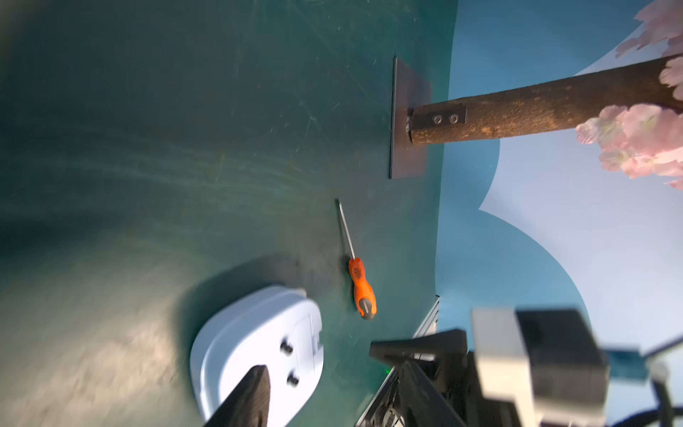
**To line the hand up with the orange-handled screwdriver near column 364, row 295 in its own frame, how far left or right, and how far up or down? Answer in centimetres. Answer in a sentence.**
Shift 3.2 centimetres to the right and 10.9 centimetres down.

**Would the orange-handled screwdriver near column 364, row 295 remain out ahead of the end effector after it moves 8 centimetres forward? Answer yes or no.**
Yes.

